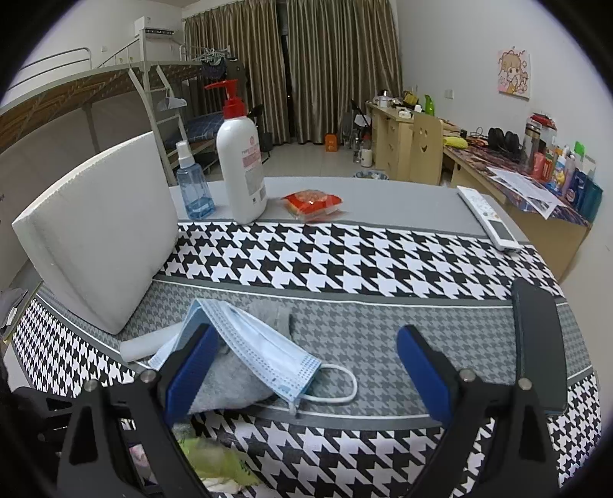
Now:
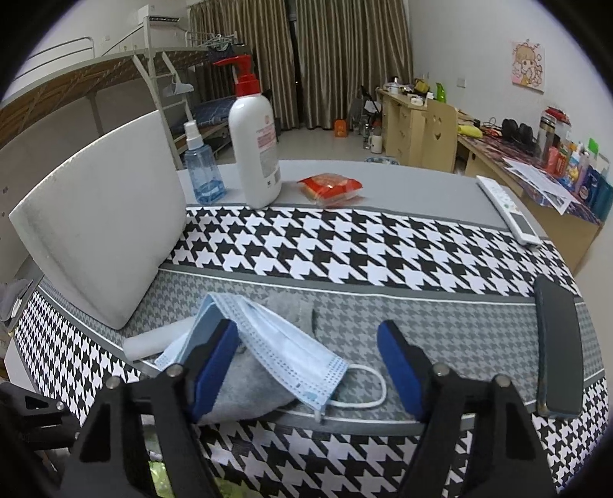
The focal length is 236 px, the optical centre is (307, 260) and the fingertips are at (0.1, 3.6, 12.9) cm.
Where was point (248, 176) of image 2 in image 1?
[234, 194]
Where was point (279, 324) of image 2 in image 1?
[259, 327]
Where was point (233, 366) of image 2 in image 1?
[219, 366]
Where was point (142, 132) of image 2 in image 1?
[137, 153]
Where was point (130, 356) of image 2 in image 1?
[125, 358]
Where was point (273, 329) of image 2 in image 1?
[253, 332]
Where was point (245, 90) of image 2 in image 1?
[231, 113]
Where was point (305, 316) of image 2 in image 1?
[283, 320]
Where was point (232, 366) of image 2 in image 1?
[217, 366]
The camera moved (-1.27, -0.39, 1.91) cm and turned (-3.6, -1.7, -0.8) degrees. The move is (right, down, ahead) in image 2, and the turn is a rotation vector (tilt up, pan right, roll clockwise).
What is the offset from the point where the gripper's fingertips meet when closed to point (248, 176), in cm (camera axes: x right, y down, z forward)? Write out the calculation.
Same point in image 1: (234, 194)
Lens distortion: small
Without the rotation = (234, 194) rotated by (3.6, 1.7, 0.8) degrees = (241, 177)
Shift in x = 241 - 248 = -7 px, too small to triangulate
Depth ≈ 25.7 cm
Right of the camera ≈ -6.9 cm
Down from the camera ≈ -9.8 cm
Offset = (right, down, depth) - fingertips = (-6.9, -9.8, 25.7) - (0.1, 3.6, 12.9) = (-7.0, -13.4, 12.8) cm
Between the fingers? no
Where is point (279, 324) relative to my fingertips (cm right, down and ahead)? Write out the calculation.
Same point in image 1: (259, 327)
Lens distortion: small
Without the rotation = (259, 327) rotated by (3.6, 1.7, 0.8) degrees = (266, 310)
Shift in y = 310 - 324 = -14 px
Pixels from centre = 310 - 260 = 50 px
Depth = (focal length × move down - pixels from centre × move ahead) / shift = (236 × (-0.39) - 50 × 1.91) / (-14) = (-92.04 - 95.5) / (-14) = -187.54 / (-14) = 13.4 cm
Right of the camera = (x - centre x) × depth / focal length = (279 - 307) × 13.4 / 236 = -1.6 cm
Down from the camera = (y - centre y) × depth / focal length = (324 - 260) × 13.4 / 236 = 3.6 cm
Offset = (right, down, depth) - fingertips = (-1.6, 3.6, 13.4) - (0.1, 3.6, 12.9) = (-1.7, 0.0, 0.5) cm
Between the fingers? yes
